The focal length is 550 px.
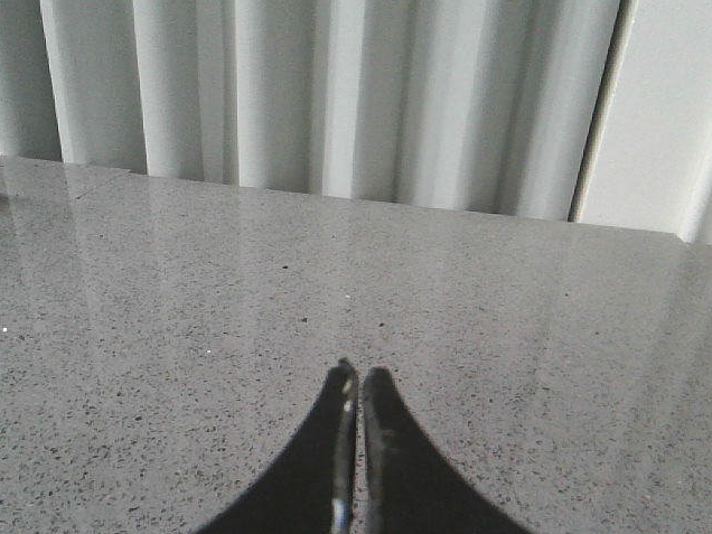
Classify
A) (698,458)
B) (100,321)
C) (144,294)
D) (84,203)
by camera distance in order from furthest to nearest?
(84,203) > (144,294) > (100,321) > (698,458)

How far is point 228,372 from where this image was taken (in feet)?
1.19

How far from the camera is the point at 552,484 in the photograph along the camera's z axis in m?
0.29

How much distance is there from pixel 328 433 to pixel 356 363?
297 millimetres

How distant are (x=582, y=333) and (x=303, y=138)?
414mm

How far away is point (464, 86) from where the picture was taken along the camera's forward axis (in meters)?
0.62

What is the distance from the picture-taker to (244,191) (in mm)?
682

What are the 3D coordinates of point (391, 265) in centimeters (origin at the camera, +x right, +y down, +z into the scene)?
(3.4, -0.1, 52.3)

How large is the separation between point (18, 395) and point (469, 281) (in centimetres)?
35.5

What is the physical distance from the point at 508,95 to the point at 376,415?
2.009 feet

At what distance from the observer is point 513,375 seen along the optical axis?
37.9 cm

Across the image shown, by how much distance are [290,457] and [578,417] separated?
31.1 centimetres

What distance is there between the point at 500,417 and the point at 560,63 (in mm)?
428

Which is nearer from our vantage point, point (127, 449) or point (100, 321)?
point (127, 449)

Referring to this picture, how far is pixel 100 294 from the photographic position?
17.21 inches

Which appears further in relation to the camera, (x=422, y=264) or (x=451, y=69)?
(x=451, y=69)

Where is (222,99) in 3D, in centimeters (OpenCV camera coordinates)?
(-16.6, -20.9, 68.1)

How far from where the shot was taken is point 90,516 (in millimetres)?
259

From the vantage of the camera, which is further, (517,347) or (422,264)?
(422,264)

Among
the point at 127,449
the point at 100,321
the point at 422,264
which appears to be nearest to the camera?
the point at 127,449

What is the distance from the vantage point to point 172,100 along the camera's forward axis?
692mm

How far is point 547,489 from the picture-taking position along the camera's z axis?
0.958 feet

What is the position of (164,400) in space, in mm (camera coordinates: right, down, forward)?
(-115, 80, 334)
